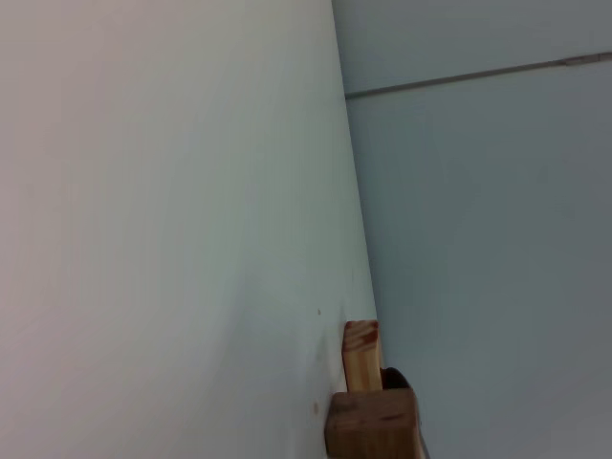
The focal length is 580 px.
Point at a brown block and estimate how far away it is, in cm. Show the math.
Pixel: (370, 425)
Edges: (326, 424), (417, 424)
Size in pixels = 417 - 326 = 91 px
True size ≈ 3.1 cm
Depth = focal length · true size / size in pixels = 580 · 3.1 / 91 = 19.8 cm
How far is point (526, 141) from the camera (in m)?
0.455
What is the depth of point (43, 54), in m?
0.065
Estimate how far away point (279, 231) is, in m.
0.170
